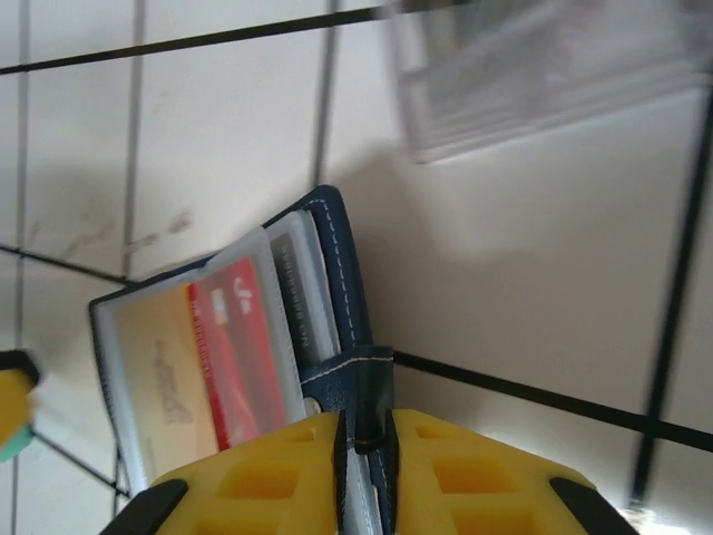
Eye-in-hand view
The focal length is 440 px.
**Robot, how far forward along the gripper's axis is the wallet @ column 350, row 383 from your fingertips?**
Roughly 0.4 in.

